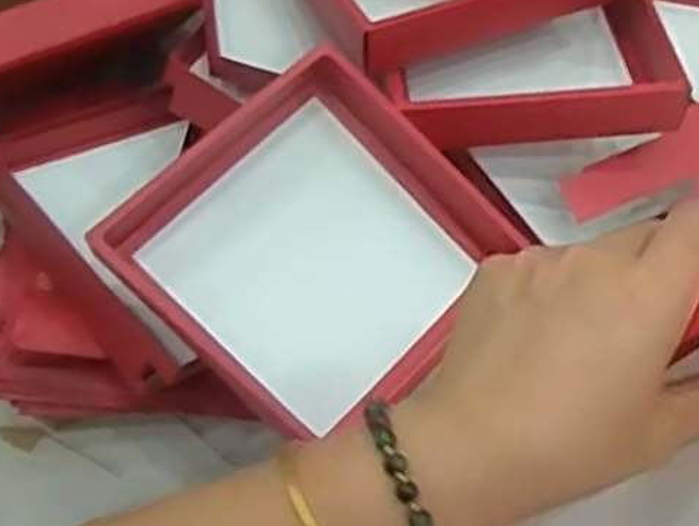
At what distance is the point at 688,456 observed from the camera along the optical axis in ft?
1.416

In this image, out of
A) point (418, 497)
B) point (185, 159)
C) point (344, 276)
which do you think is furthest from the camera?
point (344, 276)

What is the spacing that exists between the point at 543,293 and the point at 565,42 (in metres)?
0.775

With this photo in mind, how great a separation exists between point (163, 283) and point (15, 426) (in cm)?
28.7

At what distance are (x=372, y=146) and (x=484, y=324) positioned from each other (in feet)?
1.979

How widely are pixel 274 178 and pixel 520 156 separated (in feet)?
0.932

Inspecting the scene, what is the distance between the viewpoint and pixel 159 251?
0.895 m

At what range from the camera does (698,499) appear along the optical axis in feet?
1.421

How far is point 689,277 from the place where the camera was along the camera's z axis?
1.136 feet

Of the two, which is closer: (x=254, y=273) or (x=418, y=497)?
(x=418, y=497)

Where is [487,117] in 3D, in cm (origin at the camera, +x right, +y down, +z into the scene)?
(13.2, -13.9, 95.7)

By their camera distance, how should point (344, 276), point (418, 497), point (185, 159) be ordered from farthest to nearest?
1. point (344, 276)
2. point (185, 159)
3. point (418, 497)

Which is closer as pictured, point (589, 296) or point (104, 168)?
point (589, 296)

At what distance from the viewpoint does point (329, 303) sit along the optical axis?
0.964m

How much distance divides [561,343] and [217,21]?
28.52 inches

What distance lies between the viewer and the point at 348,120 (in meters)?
0.977

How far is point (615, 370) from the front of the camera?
33.5 centimetres

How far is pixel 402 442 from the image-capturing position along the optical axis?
34.5 centimetres

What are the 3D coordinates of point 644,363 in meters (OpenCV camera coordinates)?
(0.101, 0.034, 0.338)

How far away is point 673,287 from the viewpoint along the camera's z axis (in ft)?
1.123

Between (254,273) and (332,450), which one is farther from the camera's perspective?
(254,273)

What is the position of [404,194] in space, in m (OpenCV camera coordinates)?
(0.054, -0.067, 0.976)

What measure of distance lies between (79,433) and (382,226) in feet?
1.278
